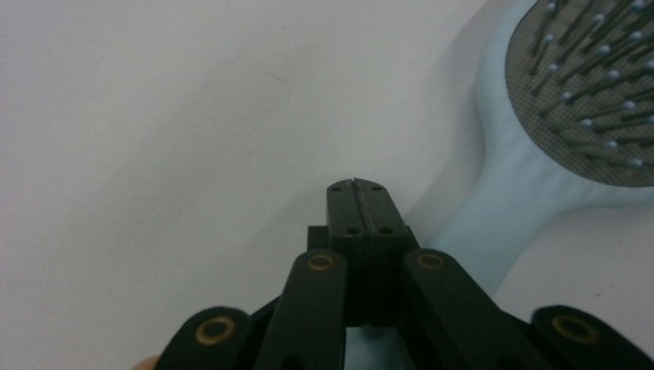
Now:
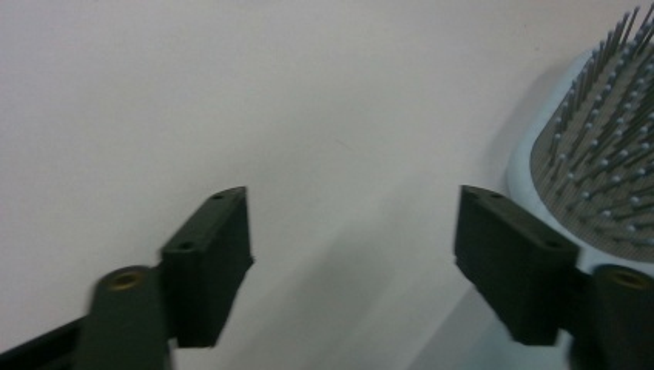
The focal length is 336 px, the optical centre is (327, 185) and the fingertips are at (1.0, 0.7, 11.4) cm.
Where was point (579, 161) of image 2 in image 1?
[572, 48]
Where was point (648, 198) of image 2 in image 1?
[646, 104]
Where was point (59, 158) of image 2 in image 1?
out of view
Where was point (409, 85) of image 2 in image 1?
out of view
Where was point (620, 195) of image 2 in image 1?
[612, 98]
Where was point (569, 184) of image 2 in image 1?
[550, 81]
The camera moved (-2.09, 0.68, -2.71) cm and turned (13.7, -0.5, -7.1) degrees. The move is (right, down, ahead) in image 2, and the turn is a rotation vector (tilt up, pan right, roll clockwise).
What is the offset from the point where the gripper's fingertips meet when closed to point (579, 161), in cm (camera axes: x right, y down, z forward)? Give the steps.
Match in image 1: (572, 48)
Lens distortion: small
Without the rotation = (572, 48) rotated by (-13.7, 0.5, 7.1) degrees = (573, 163)
Disparity in x = 573 - 579 = -6 px, too small to triangulate
Depth ≈ 14.5 cm
Right of the camera = (x - centre x) · depth / focal length = (579 - 327) · 14.5 / 336 = 10.9 cm
Down from the camera = (y - centre y) · depth / focal length = (161 - 185) · 14.5 / 336 = -1.0 cm
From the fingertips = (right, down, depth) - fingertips = (10.9, -1.0, 14.5) - (1.0, 0.7, 11.4) = (9.9, -1.7, 3.1) cm
Between the fingers? no
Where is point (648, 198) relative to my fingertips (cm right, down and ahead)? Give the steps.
Match in image 1: (646, 104)
Lens distortion: small
Without the rotation = (646, 104) rotated by (-13.7, 0.5, 7.1) degrees = (650, 225)
Disparity in y = 225 - 198 = 27 px
Pixels from centre = 225 - 185 = 40 px
Depth = (focal length · move down - pixels from centre · move ahead) / disparity = (336 · 0.68 - 40 · (-2.71)) / 27 = (228.48 - (-108.4)) / 27 = 336.88 / 27 = 12.5 cm
Right of the camera ≈ 12.1 cm
Down from the camera ≈ 0.5 cm
From the fingertips = (right, down, depth) - fingertips = (12.1, 0.5, 12.5) - (1.0, 0.7, 11.4) = (11.1, -0.2, 1.1) cm
Between the fingers? no
